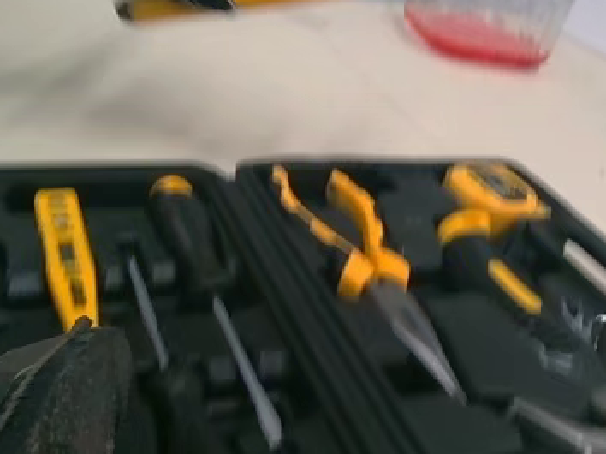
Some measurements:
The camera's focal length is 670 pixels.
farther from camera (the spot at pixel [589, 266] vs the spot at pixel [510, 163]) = spot at pixel [510, 163]
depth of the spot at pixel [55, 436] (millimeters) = 70
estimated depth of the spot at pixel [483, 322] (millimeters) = 280
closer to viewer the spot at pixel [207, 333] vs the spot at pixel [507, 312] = spot at pixel [207, 333]
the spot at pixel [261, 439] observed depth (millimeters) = 214
